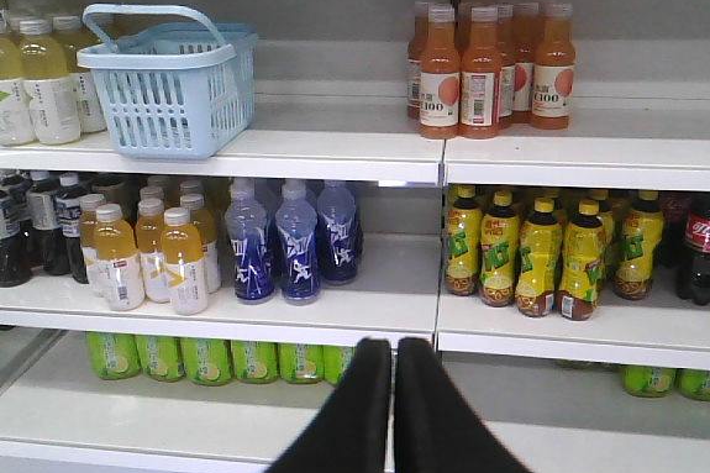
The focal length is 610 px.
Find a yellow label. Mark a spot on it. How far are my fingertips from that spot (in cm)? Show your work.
Where the fingertips would meet: at (393, 382), depth ≈ 12.0 cm
Yellow label: at (640, 236), depth ≈ 103.6 cm
Ahead = object depth - fingertip depth = 103.6 - 12.0 = 91.6 cm
Right of the fingertips ≈ 41.8 cm
Down from the fingertips ≈ -1.9 cm
Straight-line distance = √(ahead² + right² + down²) = √(91.6² + 41.8² + (-1.9)²) = 100.7 cm
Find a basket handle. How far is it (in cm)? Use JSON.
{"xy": [121, 9], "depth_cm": 80.6}
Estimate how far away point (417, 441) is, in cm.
8.1
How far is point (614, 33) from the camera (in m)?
1.114
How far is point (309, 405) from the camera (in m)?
1.223
